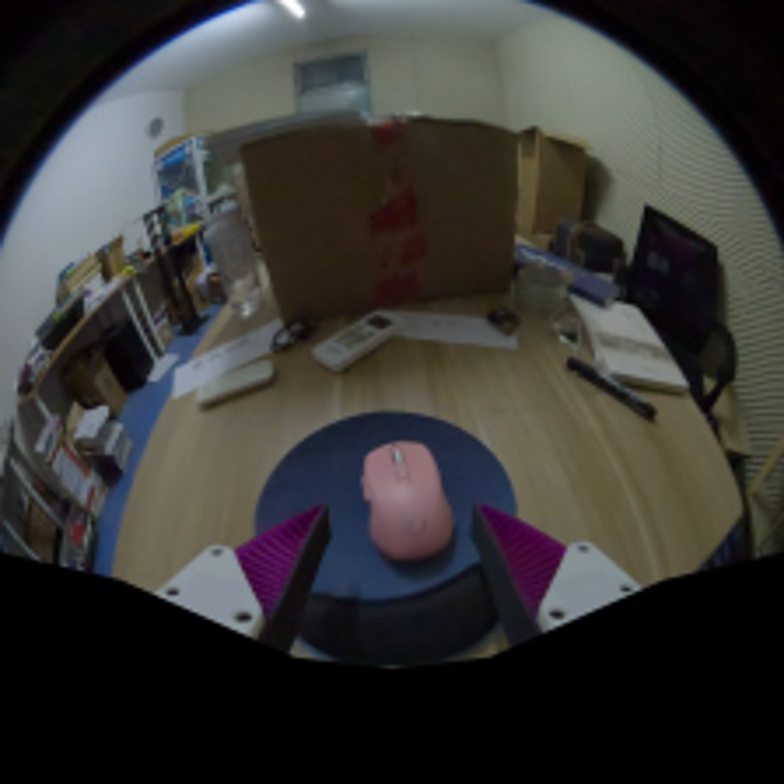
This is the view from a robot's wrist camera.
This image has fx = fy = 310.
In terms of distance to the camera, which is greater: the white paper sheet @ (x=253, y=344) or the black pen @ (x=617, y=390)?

white paper sheet

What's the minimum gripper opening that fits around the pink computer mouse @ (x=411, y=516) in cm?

5.1

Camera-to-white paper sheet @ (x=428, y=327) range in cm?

44.9

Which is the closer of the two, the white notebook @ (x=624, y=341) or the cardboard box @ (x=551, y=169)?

white notebook

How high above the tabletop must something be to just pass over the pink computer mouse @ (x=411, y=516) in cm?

4.1

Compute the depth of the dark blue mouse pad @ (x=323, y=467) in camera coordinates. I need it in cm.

28.0

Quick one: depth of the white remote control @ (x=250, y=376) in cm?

37.9

